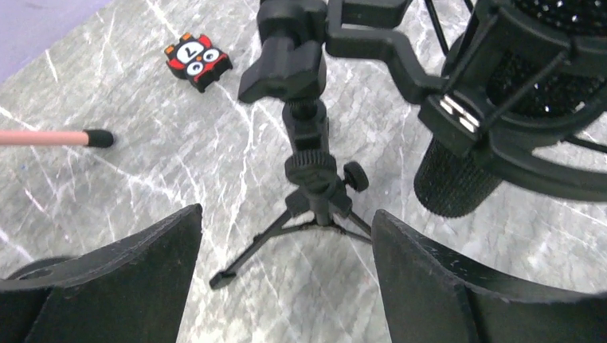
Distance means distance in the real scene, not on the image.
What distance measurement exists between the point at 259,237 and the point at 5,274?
24.3cm

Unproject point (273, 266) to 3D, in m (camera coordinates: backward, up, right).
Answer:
(-0.282, -0.079, -0.024)

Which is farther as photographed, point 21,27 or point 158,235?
point 21,27

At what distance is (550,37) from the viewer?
0.079 m

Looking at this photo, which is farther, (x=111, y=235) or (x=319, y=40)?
(x=111, y=235)

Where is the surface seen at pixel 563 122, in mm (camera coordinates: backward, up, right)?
(-104, 15, 79)

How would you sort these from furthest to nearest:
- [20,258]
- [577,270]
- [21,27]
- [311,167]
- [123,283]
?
1. [21,27]
2. [20,258]
3. [577,270]
4. [311,167]
5. [123,283]

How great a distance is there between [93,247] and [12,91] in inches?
10.01

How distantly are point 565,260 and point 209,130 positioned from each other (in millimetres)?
328

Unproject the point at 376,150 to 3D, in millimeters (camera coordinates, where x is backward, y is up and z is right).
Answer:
(-319, 19, 67)

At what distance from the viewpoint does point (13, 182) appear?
349mm

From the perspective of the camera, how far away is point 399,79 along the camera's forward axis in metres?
0.098

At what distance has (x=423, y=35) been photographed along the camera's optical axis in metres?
0.375

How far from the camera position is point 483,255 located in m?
0.268

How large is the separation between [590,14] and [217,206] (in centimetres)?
28.2

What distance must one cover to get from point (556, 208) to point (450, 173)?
0.600 ft

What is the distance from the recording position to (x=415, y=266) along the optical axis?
0.093 meters

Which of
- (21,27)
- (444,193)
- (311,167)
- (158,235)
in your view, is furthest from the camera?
(21,27)

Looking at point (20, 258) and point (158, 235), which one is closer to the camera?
point (158, 235)

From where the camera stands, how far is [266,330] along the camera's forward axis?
0.261m

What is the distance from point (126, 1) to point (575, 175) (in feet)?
1.776

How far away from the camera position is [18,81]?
0.416 meters

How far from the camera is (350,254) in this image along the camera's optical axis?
0.918ft
